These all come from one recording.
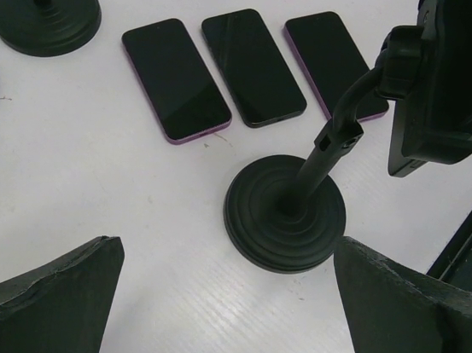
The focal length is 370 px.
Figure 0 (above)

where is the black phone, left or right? right
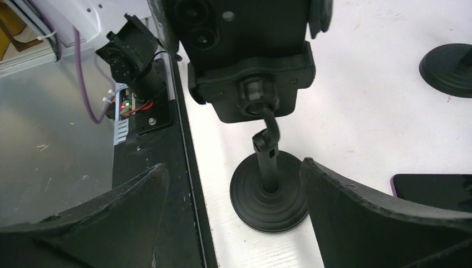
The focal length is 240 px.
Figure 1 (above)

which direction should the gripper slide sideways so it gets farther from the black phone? left
